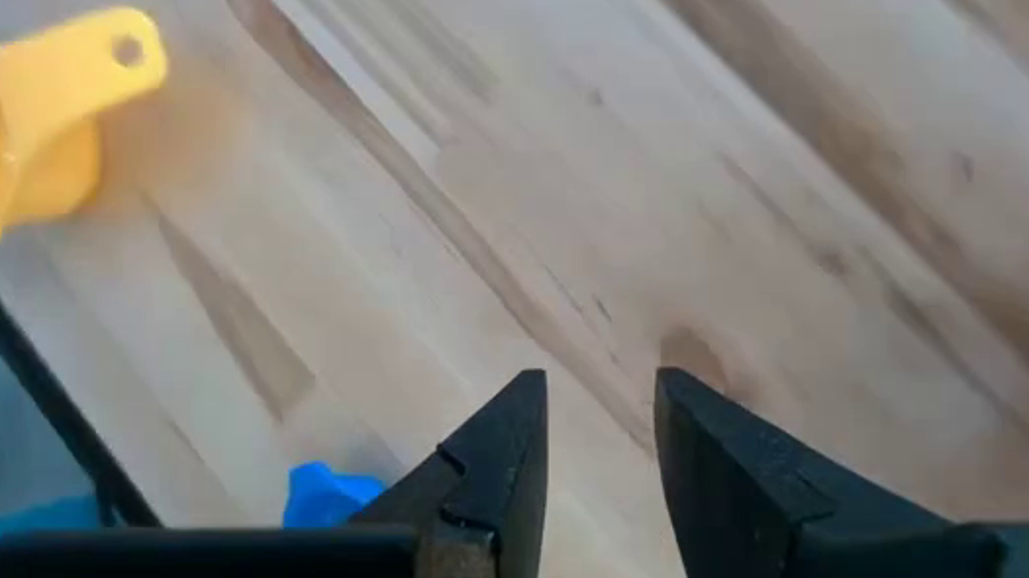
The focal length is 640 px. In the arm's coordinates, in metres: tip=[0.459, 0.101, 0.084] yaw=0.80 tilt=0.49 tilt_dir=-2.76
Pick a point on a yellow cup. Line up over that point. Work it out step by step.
Yellow cup: at (6, 98)
Going straight down, the gripper lands at: (713, 307)
Gap right in the image: about -0.242 m
Gap up in the image: about 0.064 m
Image right, in the arm's axes = (cos(yaw), sin(yaw)) = (cos(0.80), sin(0.80)) = (0.697, 0.717)
Image up, in the arm's axes = (-sin(yaw), cos(yaw)) = (-0.717, 0.697)
Move = gap right * image right + gap up * image up = -0.242 * (0.697, 0.717) + 0.064 * (-0.717, 0.697) = (-0.215, -0.129) m
Goal = tip + move = (0.459, 0.101) + (-0.215, -0.129) = (0.244, -0.028) m
Distance to move = sqrt((-0.215)^2 + (-0.129)^2) = 0.251 m
Lined up before moving (within 0.02 m)? 0.251 >= 0.02, so no
